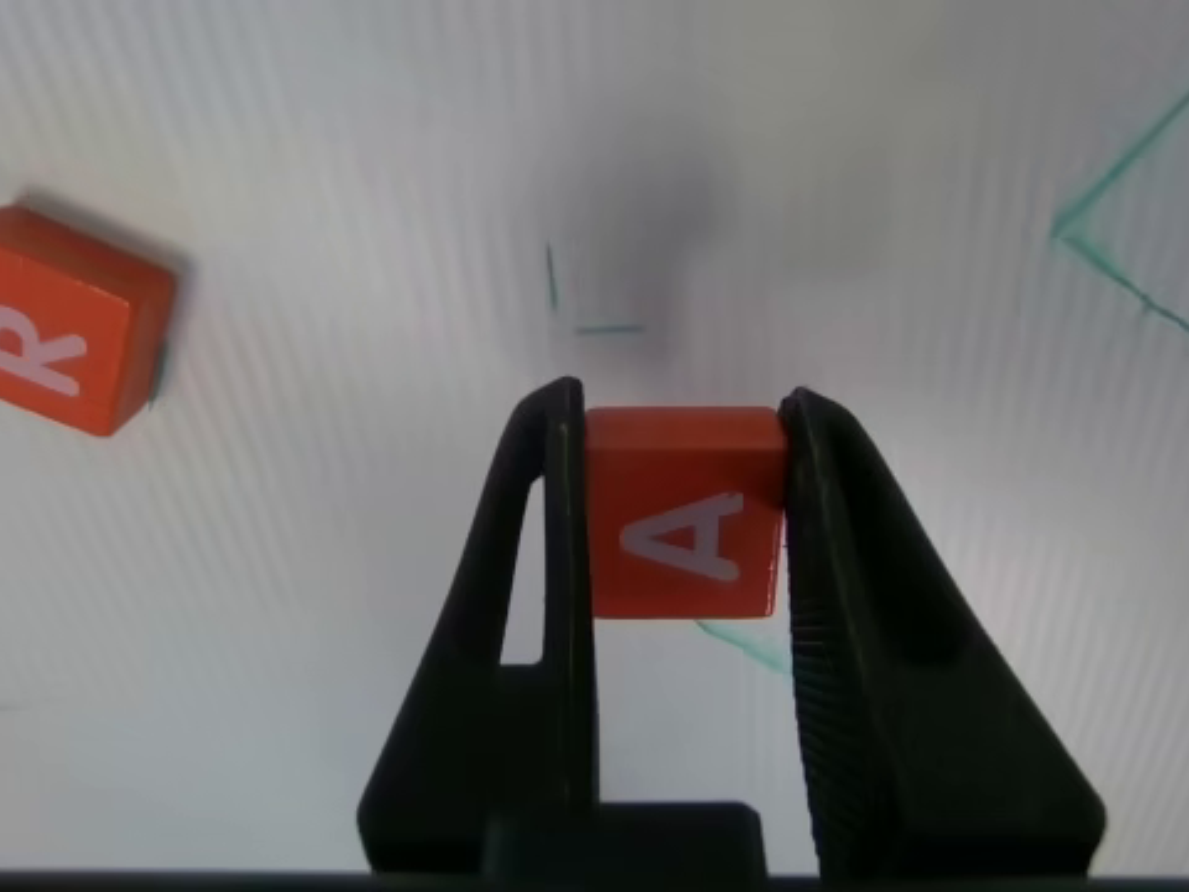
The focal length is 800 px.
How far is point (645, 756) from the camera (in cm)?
20.7
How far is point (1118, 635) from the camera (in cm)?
18.4
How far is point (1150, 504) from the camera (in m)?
0.166
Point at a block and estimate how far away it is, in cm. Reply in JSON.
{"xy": [684, 516], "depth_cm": 11.4}
